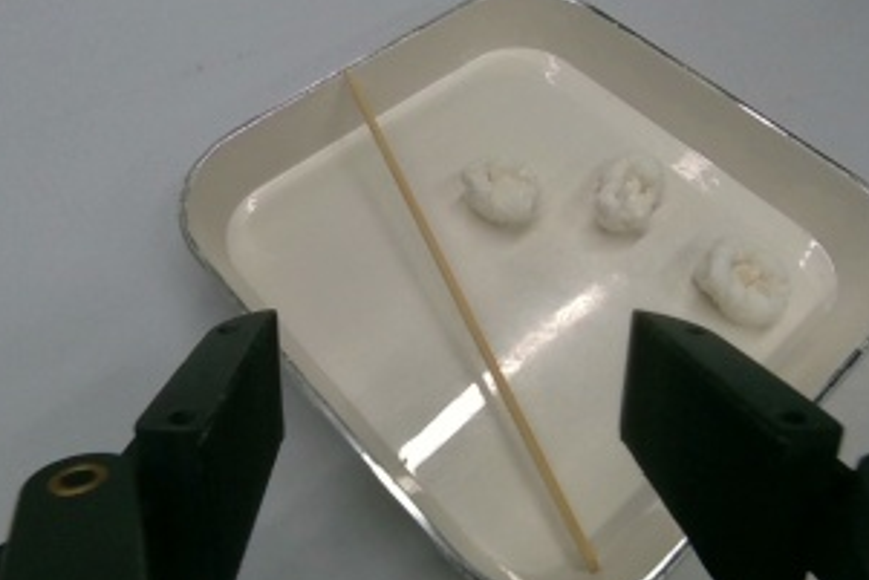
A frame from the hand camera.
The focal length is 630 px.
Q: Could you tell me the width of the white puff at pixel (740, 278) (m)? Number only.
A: 0.023
